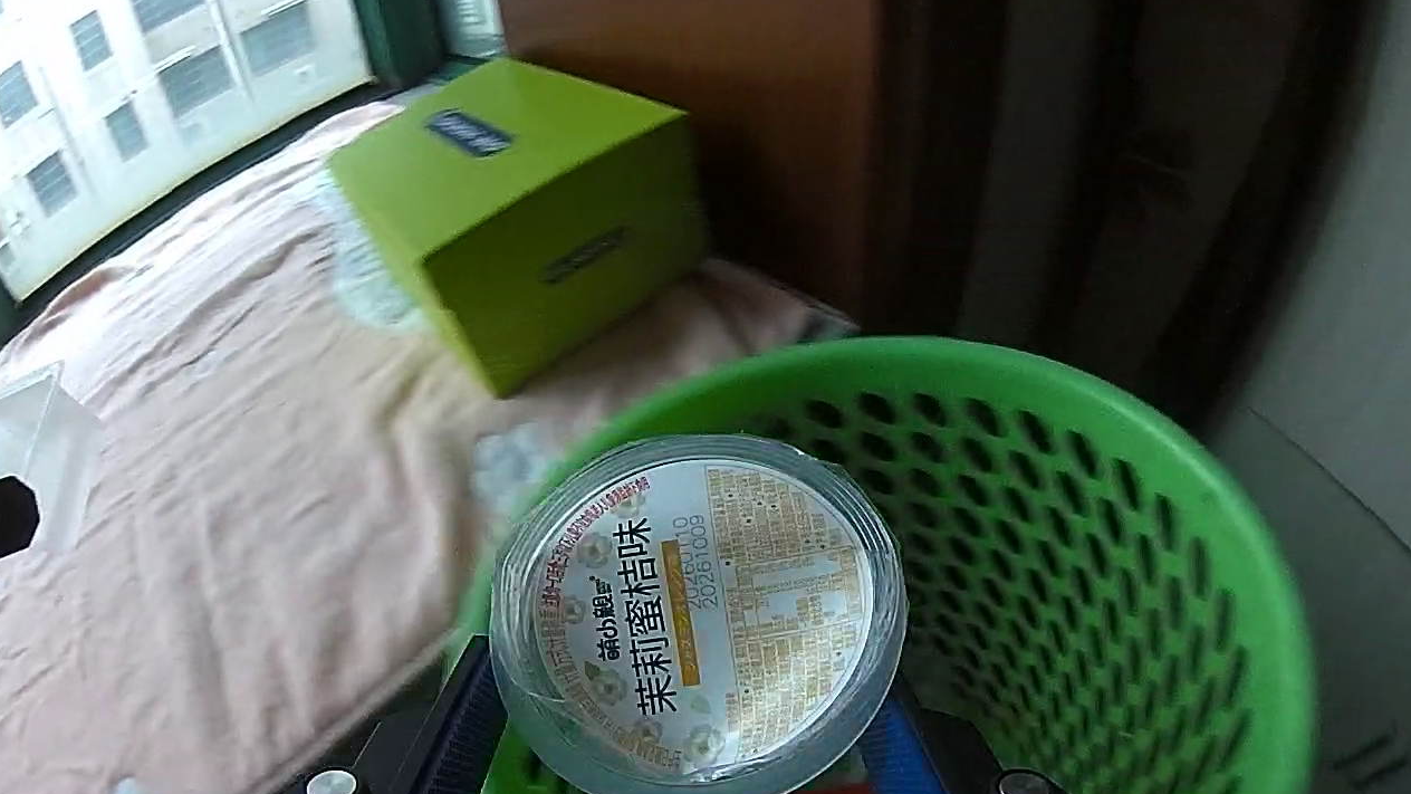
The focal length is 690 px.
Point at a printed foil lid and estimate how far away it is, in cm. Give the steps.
Location: (701, 621)
Edges: (491, 627), (905, 627)
Apparent size = 905 - 491 = 414 px
Actual size ≈ 6.8 cm
Distance = focal length × actual size / apparent size = 690 × 6.8 / 414 = 11.3 cm
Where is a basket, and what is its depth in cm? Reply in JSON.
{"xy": [1176, 490], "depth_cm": 20.3}
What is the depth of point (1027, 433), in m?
0.260
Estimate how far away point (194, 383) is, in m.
0.375
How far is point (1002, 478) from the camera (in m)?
0.279
